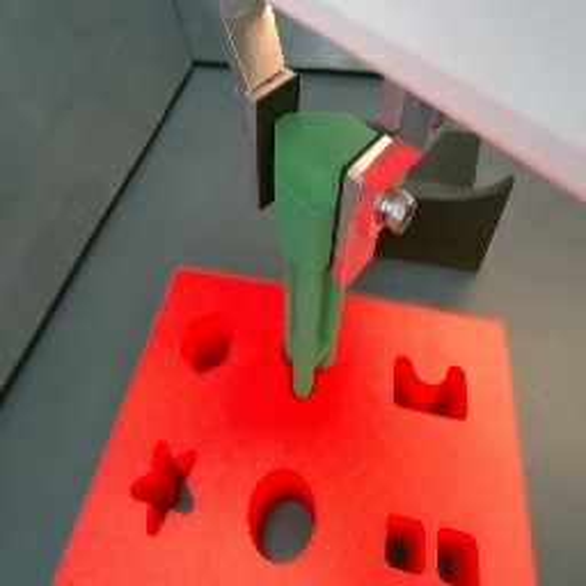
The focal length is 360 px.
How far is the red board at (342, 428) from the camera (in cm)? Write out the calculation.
Physical size: about 22.9 cm
Edge pixels: (115, 428), (516, 428)
Apparent size = 516 - 115 = 401 px
Depth = focal length * physical size / apparent size = 360 * 22.9 / 401 = 20.6 cm
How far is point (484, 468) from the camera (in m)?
0.187
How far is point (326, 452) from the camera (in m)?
0.196
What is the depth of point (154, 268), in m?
0.341
